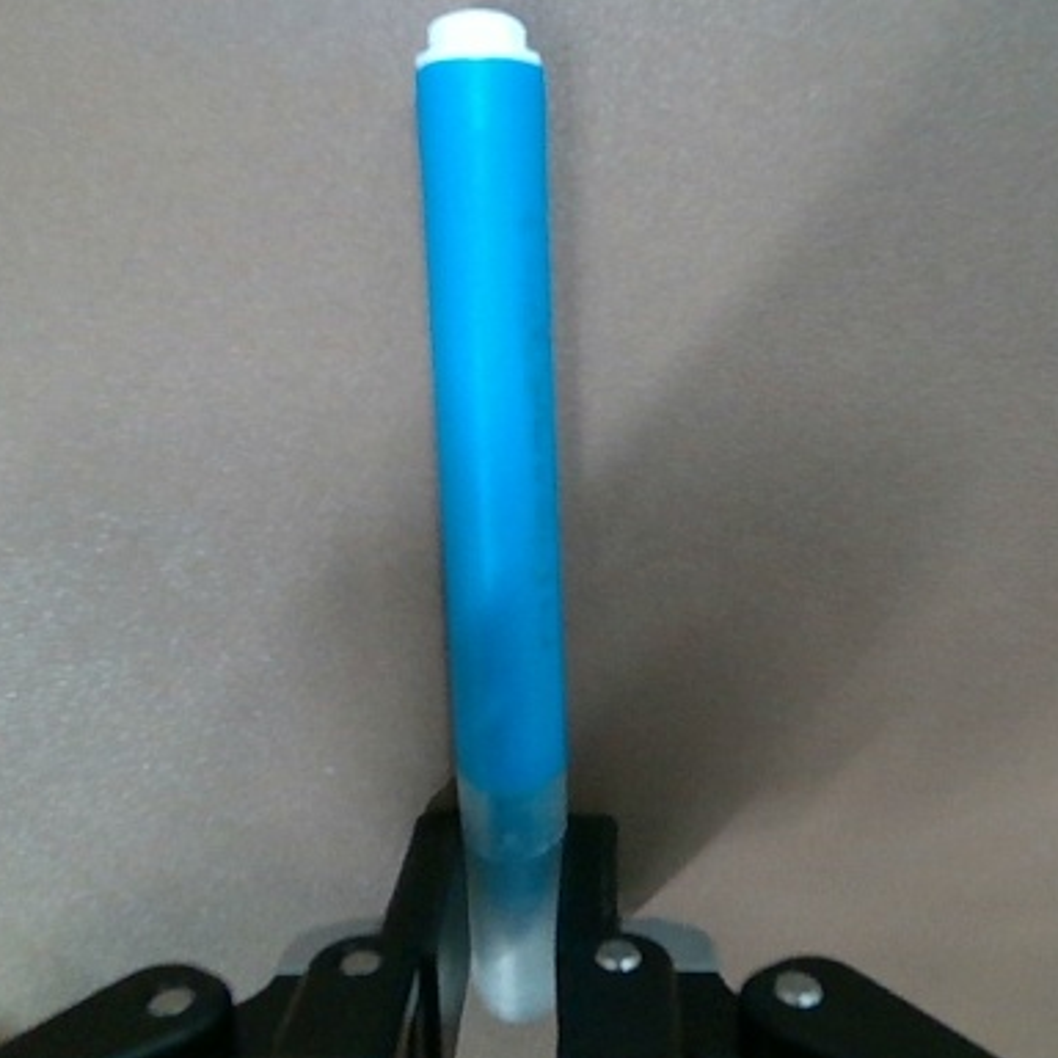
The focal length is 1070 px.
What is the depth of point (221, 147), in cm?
13.7
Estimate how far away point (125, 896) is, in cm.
16.0
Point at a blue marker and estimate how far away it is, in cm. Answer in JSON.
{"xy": [494, 453], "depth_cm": 13.2}
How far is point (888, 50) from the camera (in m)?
0.137
